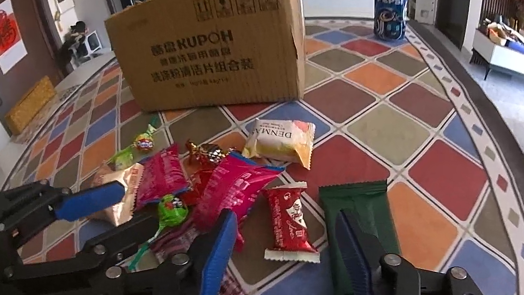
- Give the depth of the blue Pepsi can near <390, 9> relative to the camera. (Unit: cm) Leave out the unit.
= 34.1
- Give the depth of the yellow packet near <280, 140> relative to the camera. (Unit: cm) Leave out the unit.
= 19.4
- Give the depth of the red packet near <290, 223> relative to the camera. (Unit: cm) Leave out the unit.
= 14.8
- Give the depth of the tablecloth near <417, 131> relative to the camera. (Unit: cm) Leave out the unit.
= 21.6
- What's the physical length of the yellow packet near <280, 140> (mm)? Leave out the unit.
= 56
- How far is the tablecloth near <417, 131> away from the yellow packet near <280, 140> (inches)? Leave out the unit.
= 5.6
